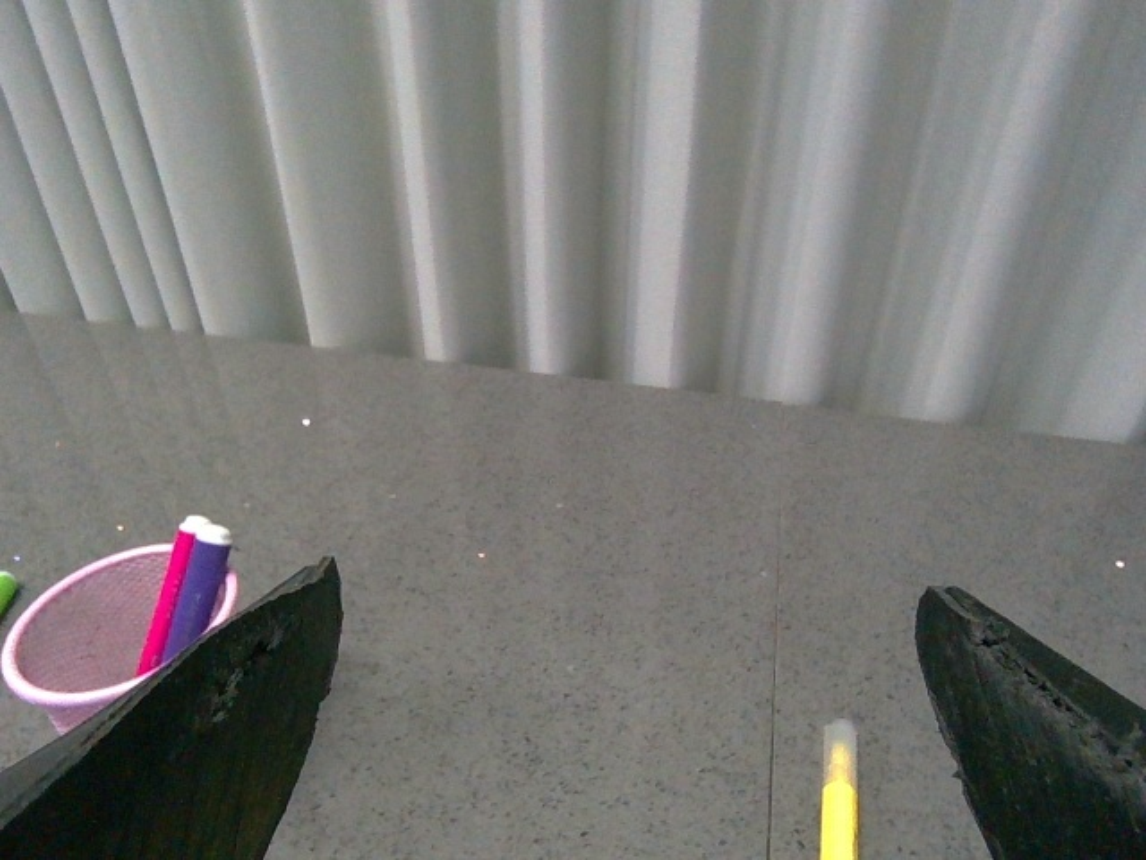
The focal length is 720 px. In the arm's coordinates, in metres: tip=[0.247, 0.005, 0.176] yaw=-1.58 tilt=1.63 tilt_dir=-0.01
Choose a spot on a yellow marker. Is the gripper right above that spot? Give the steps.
Yellow marker: at (837, 798)
Going straight down, the gripper lands: below the image
Offset right in the image ≈ 0.104 m
Offset up in the image ≈ 0.135 m
Image right, in the arm's axes = (cos(yaw), sin(yaw)) = (cos(-1.58), sin(-1.58)) = (-0.009, -1.000)
Image up, in the arm's axes = (-sin(yaw), cos(yaw)) = (1.000, -0.009)
Move = offset right × image right + offset up × image up = 0.104 × (-0.009, -1.000) + 0.135 × (1.000, -0.009) = (0.134, -0.105) m
Goal = tip + move = (0.247, 0.005) + (0.134, -0.105) = (0.381, -0.100) m
Distance to move = √(0.134² + (-0.105)²) = 0.170 m
Lined up (within 0.02 m)? 0.170 ≥ 0.02, so no
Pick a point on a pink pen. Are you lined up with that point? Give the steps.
Pink pen: at (171, 592)
Going straight down, the gripper lands: below the image
Offset right in the image ≈ -0.194 m
Offset up in the image ≈ 0.172 m
Image right, in the arm's axes = (cos(yaw), sin(yaw)) = (cos(-1.58), sin(-1.58)) = (-0.009, -1.000)
Image up, in the arm's axes = (-sin(yaw), cos(yaw)) = (1.000, -0.009)
Move = offset right × image right + offset up × image up = -0.194 × (-0.009, -1.000) + 0.172 × (1.000, -0.009) = (0.174, 0.192) m
Goal = tip + move = (0.247, 0.005) + (0.174, 0.192) = (0.421, 0.197) m
Distance to move = √(0.174² + 0.192²) = 0.259 m
Lined up (within 0.02 m)? 0.259 ≥ 0.02, so no
